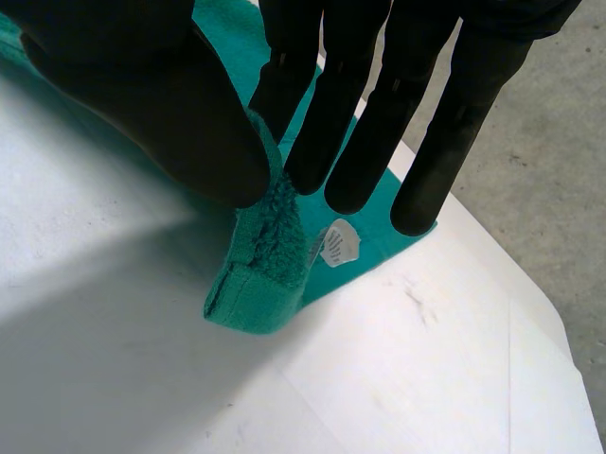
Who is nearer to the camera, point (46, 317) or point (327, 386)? Point (46, 317)
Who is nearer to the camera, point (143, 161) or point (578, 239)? Point (143, 161)
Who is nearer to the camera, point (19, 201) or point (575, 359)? Point (19, 201)
